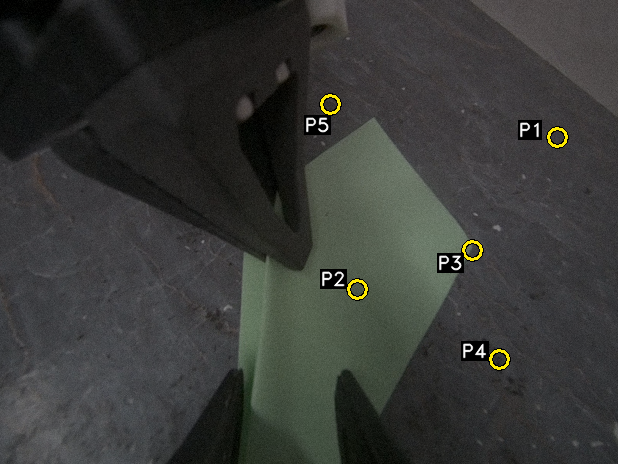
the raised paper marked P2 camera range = 13.5 cm.
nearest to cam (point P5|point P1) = Point P5.
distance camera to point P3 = 17.2 cm.
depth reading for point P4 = 14.2 cm.
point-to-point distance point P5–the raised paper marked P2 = 13.6 cm.
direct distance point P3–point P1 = 19.2 cm.
